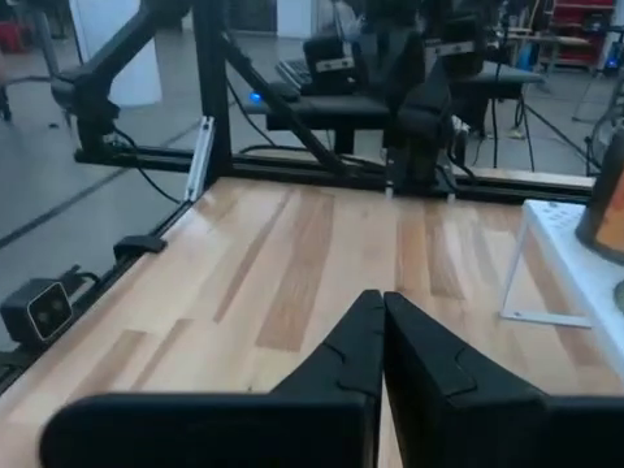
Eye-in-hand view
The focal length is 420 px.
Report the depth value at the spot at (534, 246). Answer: Roughly 23.3 in from the viewpoint.
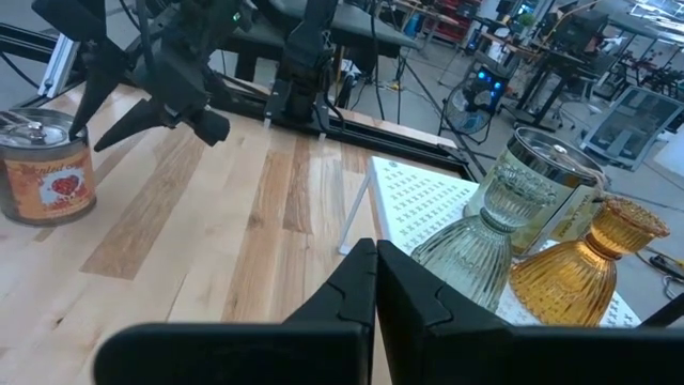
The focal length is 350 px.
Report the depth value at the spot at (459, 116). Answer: Roughly 142.6 in from the viewpoint.
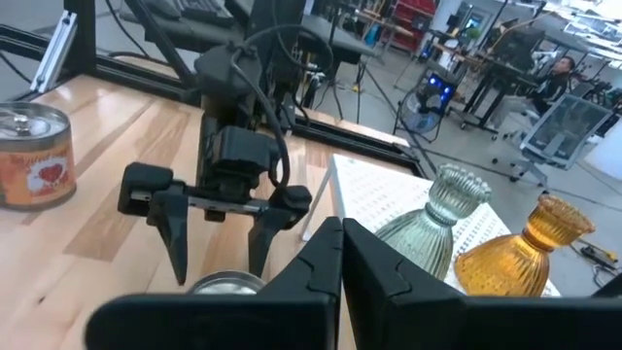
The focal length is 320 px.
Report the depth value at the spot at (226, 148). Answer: Roughly 10.3 in from the viewpoint.
